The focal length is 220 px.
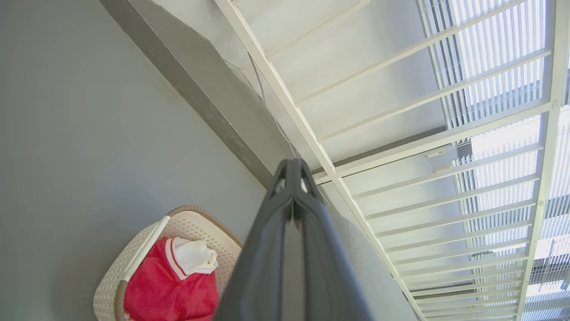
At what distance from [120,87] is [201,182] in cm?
30.7

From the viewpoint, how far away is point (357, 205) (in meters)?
1.103

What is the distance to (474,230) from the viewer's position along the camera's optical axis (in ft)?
3.622

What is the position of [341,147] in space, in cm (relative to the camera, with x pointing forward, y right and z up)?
(112.7, 29.8, 2.8)

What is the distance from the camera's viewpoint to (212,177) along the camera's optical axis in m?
0.665

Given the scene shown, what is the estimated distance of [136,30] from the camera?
0.557 m

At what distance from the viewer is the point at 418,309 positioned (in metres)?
1.486

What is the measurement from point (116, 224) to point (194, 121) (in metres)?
0.363

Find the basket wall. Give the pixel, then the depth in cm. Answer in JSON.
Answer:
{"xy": [111, 285], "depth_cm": 29.9}

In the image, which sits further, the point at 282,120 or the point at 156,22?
the point at 282,120

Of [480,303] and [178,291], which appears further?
[480,303]

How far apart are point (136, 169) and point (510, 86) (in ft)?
3.833

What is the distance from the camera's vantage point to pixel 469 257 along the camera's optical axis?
3.929ft

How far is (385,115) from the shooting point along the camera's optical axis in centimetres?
77.7

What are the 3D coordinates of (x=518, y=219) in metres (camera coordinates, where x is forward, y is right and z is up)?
(1.009, 1.155, -0.328)

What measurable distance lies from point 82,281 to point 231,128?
0.511 meters

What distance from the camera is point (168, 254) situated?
0.397 metres
